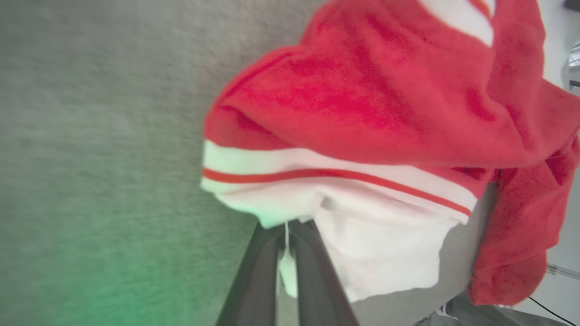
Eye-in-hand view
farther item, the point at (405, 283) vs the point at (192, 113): point at (405, 283)
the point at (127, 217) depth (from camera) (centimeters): 6
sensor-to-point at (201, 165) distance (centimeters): 7
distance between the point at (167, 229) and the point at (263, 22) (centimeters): 7
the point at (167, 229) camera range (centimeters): 7
